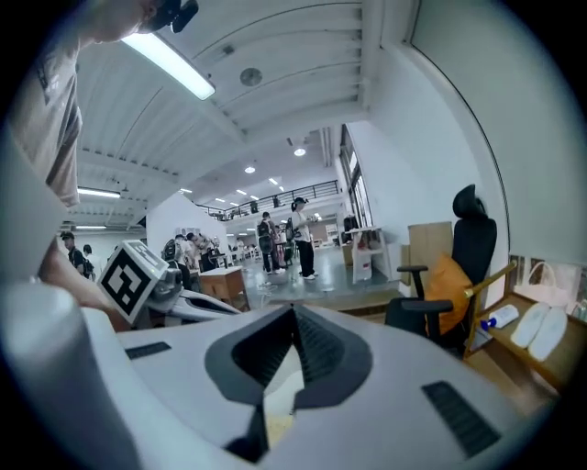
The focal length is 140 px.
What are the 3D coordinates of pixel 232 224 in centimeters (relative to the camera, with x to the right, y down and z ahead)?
(-202.7, -40.9, 414.2)

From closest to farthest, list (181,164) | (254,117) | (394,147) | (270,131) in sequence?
(394,147) → (254,117) → (270,131) → (181,164)

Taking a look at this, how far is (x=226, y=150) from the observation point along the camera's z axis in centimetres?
201.4

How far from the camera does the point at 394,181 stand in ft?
4.79

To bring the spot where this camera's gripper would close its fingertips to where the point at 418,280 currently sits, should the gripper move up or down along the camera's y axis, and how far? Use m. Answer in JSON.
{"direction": "down", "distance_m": 0.280}

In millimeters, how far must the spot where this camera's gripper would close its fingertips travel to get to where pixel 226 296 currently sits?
2102

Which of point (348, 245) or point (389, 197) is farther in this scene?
point (348, 245)

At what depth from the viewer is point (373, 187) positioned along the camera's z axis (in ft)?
7.43

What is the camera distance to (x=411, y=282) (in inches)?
50.36

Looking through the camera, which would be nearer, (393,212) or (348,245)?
(393,212)

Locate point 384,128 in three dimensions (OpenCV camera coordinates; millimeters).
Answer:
(1085, -1337, 1279)

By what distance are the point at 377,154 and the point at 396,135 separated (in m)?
0.66

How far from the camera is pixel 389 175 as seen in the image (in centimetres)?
157.4

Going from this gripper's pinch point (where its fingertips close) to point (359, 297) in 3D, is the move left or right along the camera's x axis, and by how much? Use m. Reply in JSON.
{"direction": "right", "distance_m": 0.787}

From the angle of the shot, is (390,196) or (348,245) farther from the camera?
(348,245)

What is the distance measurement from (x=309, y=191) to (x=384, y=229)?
2.54 metres

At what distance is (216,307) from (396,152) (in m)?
1.95

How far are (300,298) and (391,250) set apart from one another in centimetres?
137.6

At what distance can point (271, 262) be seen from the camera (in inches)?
132.39

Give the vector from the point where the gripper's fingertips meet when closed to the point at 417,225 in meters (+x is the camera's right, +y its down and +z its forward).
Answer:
(1.213, -0.173, 1.016)

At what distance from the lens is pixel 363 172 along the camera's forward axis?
2.60m

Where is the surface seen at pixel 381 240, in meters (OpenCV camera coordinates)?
(1.112, 0.047, 1.666)

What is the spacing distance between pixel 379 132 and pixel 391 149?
371 millimetres

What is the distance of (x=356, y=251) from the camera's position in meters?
1.80

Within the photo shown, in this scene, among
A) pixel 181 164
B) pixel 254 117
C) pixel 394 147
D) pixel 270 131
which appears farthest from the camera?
pixel 181 164

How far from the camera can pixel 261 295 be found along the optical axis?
2.12m

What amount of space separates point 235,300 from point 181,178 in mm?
2745
